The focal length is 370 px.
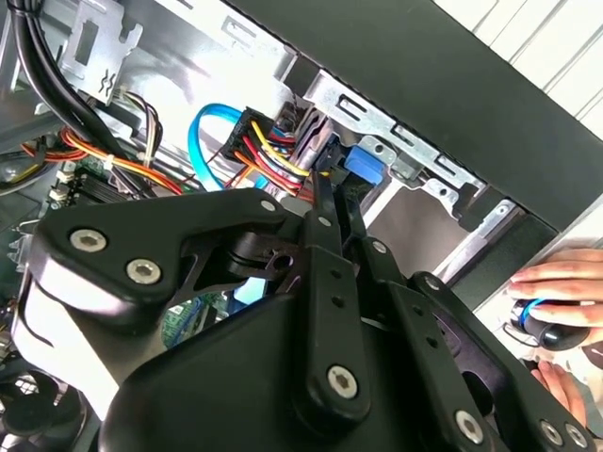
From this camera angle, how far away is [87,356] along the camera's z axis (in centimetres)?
6.6

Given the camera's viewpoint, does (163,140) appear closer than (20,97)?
No

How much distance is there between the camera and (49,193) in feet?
1.100

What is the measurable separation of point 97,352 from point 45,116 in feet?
0.813

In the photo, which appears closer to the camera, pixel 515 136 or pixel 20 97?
pixel 515 136

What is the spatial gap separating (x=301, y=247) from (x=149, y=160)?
0.624ft

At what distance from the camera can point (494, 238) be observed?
16.1cm

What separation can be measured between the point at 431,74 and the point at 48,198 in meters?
0.347

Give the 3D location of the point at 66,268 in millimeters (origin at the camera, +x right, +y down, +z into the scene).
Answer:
(-41, 8, 64)

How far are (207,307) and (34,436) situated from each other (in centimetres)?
17.2

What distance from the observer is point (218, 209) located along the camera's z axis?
0.098 meters

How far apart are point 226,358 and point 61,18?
0.307 metres

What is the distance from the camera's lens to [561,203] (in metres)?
0.150

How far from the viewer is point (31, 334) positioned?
3.04 inches

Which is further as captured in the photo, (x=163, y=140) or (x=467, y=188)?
(x=163, y=140)

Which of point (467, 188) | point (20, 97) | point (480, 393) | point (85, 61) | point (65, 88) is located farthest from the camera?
point (85, 61)

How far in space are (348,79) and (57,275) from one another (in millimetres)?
105

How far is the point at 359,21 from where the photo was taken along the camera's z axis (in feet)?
0.396

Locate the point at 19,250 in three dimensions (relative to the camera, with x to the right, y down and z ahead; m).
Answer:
(-0.246, 0.023, 0.323)

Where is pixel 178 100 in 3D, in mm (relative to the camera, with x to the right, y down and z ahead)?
(-99, -101, 302)

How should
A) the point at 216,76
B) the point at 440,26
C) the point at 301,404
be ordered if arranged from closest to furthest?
the point at 301,404, the point at 440,26, the point at 216,76

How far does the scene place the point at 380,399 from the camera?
7.3 centimetres

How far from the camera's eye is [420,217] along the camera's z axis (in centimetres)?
25.1
